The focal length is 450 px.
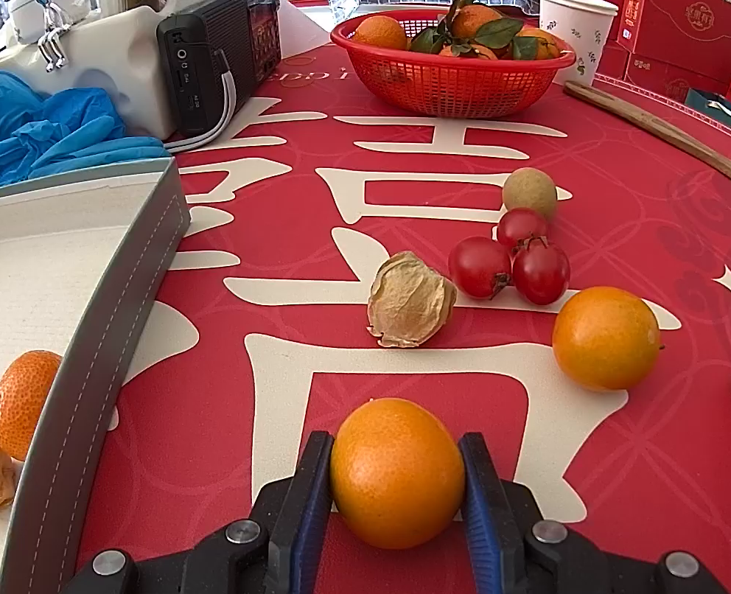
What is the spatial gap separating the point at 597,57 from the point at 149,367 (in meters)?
0.403

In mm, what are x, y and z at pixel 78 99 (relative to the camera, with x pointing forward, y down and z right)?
(236, -134, -191)

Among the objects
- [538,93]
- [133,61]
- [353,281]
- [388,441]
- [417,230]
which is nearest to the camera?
[388,441]

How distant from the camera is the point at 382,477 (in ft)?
0.300

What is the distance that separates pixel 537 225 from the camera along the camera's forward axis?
0.172 meters

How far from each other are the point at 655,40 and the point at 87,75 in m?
1.413

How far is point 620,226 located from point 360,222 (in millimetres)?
129

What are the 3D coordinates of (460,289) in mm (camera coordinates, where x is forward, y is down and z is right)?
(162, -3, 34)

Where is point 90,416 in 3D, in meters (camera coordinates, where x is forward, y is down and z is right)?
(0.121, 0.036, -0.088)

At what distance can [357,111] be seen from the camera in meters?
0.291

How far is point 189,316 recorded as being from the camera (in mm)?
167

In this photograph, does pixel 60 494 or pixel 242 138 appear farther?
pixel 242 138

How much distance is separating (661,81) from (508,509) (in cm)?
149.9

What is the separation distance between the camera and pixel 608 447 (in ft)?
0.400

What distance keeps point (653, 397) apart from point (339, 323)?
0.382 feet

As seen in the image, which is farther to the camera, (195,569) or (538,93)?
(538,93)

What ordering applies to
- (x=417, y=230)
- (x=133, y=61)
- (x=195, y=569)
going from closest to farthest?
(x=195, y=569) → (x=417, y=230) → (x=133, y=61)

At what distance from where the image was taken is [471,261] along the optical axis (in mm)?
156

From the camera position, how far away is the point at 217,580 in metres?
0.061

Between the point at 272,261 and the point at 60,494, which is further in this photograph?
the point at 272,261

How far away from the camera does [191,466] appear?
0.125 meters

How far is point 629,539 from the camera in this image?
0.330 ft

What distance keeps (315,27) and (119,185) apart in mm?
320
